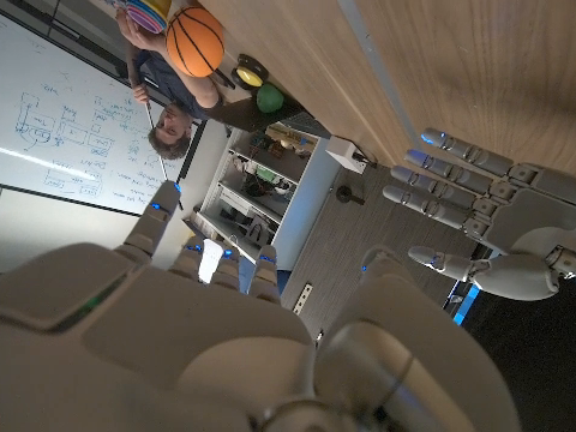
I'd like the distance from the camera to the point at 466,219. Report lengths in feet.
Answer: 1.0 ft
the depth at the point at 120,66 in feet?
Answer: 5.1 ft
Find the distance between the point at 228,143 and the camera. Report lengths in feet.
Answer: 7.8 ft
Measure the point at 481,225 to the point at 120,66, straight line. Report lengths in feet.
Answer: 6.3 ft
What is the depth value of the point at 196,189 in feet?
Answer: 8.0 ft
For this image, determine the depth of the point at 481,225. Report lengths in feet.
Answer: 1.0 ft
What is the distance between the camera and the point at 526,142 in feet?
Answer: 1.2 ft
